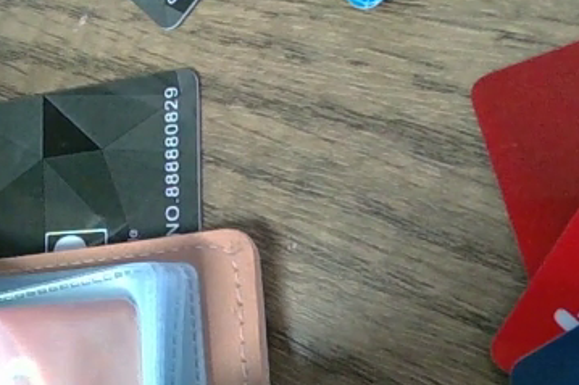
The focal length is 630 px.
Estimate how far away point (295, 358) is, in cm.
10.1
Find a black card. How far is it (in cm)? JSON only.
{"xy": [83, 166], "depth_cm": 12.1}
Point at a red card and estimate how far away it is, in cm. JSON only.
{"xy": [557, 113], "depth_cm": 8.7}
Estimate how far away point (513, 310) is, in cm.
8.7
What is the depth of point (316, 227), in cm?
10.1
